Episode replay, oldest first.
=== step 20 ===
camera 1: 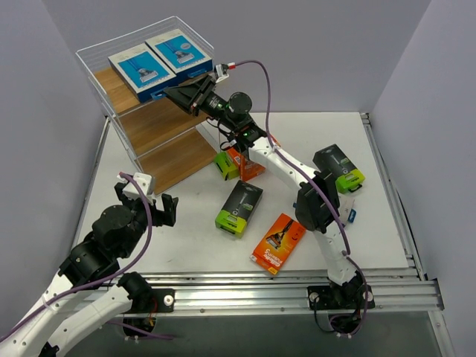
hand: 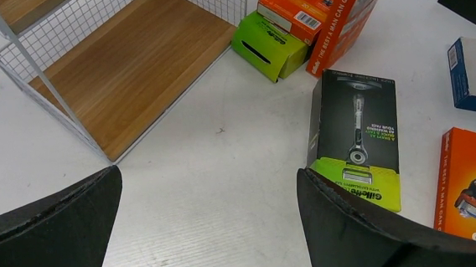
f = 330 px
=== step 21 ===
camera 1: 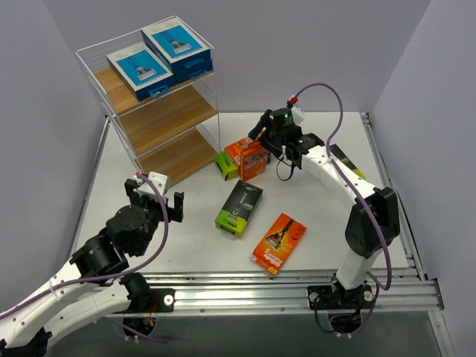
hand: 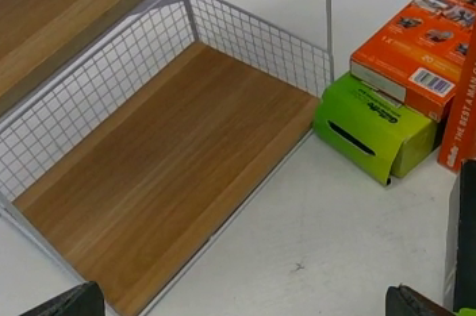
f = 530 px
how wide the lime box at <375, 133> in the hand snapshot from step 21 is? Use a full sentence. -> The breadth of the lime box at <375, 133> in the hand snapshot from step 21 is about 0.064 m.
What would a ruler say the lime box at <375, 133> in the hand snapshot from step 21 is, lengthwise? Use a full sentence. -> The estimated length of the lime box at <375, 133> in the hand snapshot from step 21 is 0.110 m.
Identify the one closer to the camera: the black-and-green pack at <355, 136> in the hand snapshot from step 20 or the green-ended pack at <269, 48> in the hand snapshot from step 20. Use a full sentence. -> In the depth comparison of the black-and-green pack at <355, 136> in the hand snapshot from step 20 and the green-ended pack at <269, 48> in the hand snapshot from step 20, the closer one is the black-and-green pack.
